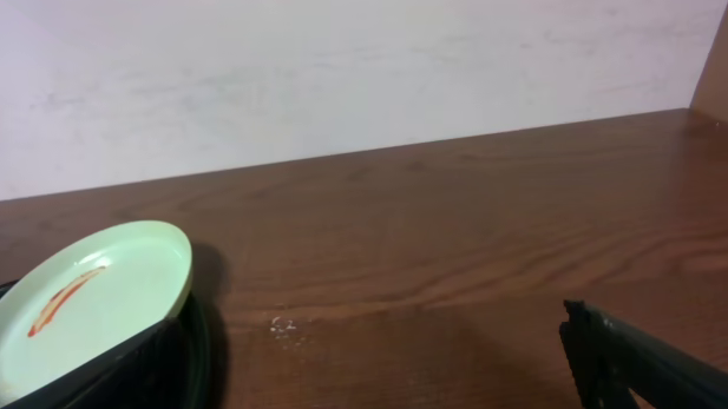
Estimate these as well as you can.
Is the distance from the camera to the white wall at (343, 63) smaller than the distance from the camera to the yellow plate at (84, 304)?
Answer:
Nope.
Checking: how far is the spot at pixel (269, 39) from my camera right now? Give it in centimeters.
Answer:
52.1
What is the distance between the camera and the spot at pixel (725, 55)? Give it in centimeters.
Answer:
53.7
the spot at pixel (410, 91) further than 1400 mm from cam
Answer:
Nope.
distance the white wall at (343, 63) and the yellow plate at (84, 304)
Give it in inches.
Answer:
16.5
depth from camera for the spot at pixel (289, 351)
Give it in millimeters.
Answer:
300
